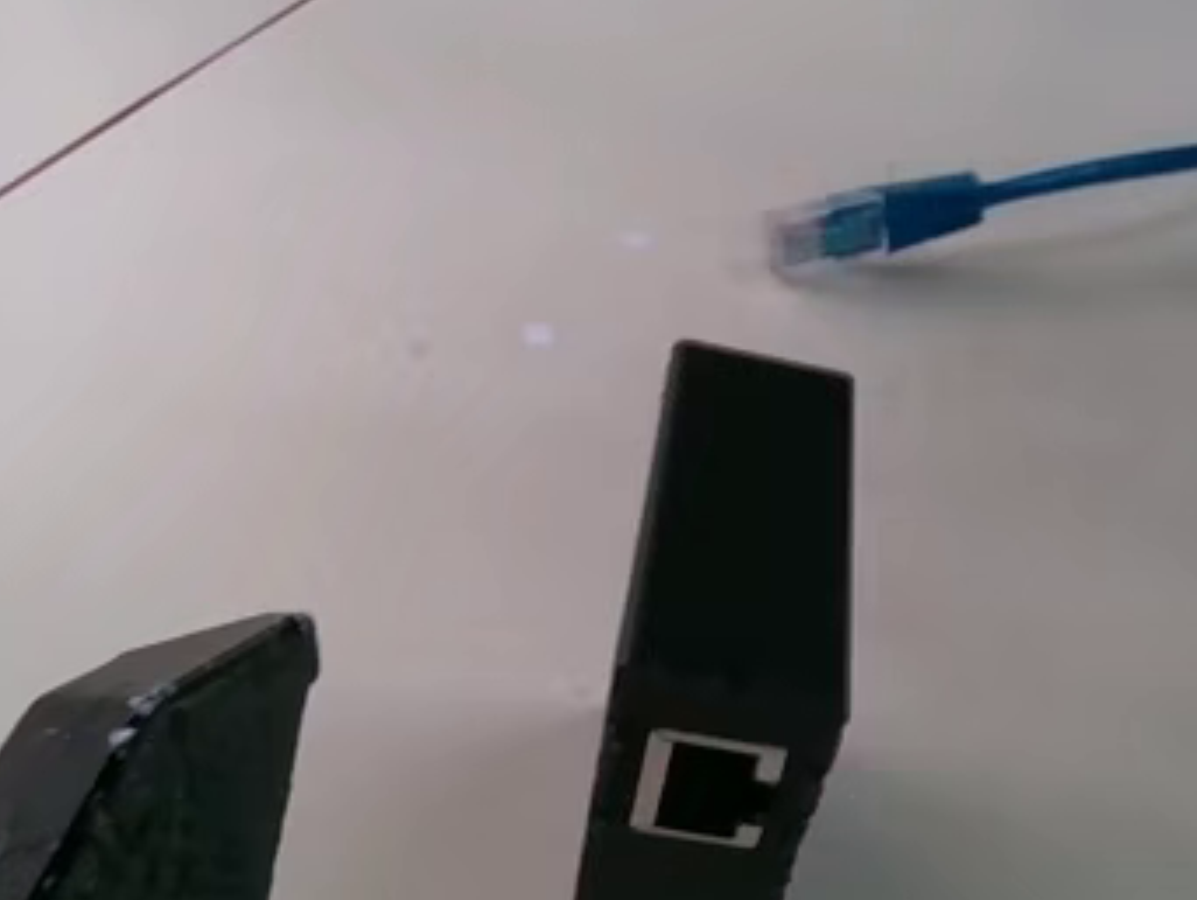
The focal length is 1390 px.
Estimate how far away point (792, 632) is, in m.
0.114
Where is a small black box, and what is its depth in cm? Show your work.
Location: (733, 677)
Edges: (615, 679), (843, 717)
Size in the image = √((843 - 615)² + (717 - 679)²) = 231 px
Real size ≈ 1.8 cm
Distance = focal length · real size / size in the image = 1390 · 1.8 / 231 = 10.8 cm
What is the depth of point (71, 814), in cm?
6.8
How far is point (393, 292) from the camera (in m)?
0.232
